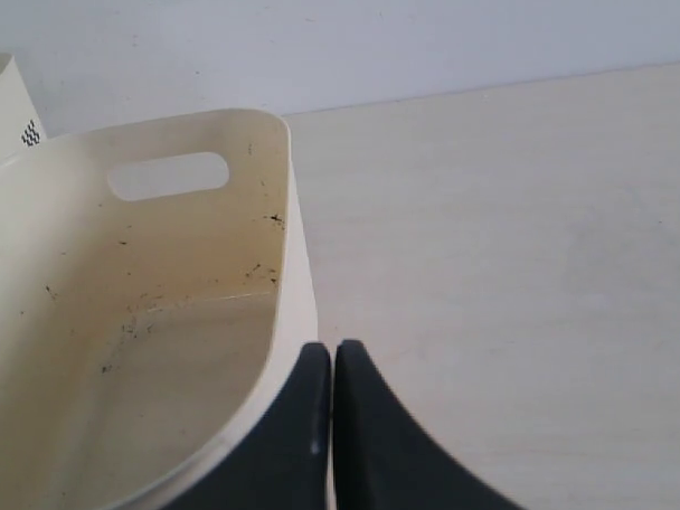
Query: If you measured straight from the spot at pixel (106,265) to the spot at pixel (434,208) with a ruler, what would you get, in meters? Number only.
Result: 0.258
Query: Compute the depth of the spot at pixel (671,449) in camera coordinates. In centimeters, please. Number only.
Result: 27.4
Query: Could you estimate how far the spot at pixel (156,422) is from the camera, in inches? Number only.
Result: 13.0
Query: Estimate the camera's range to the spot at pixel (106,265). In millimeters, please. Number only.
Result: 378
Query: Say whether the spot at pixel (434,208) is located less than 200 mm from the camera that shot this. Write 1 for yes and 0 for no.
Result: 0
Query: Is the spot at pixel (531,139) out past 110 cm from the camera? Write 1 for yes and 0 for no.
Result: 0
